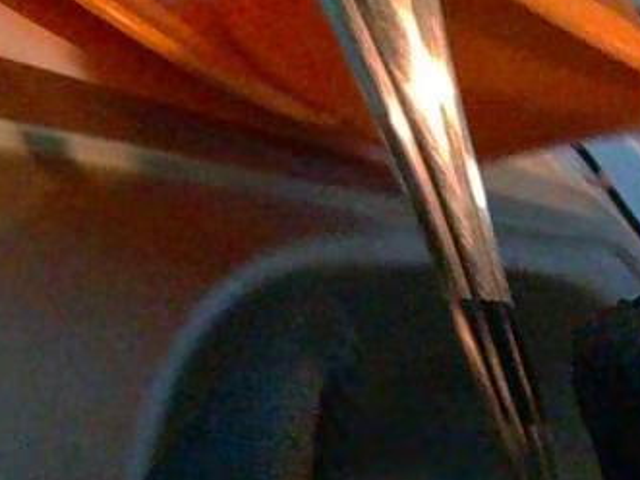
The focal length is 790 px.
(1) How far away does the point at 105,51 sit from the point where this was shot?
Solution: 172 mm
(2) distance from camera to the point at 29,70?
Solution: 155 mm
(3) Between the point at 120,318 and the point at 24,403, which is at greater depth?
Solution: The point at 120,318
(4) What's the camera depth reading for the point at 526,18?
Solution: 141 mm
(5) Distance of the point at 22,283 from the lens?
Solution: 117 mm
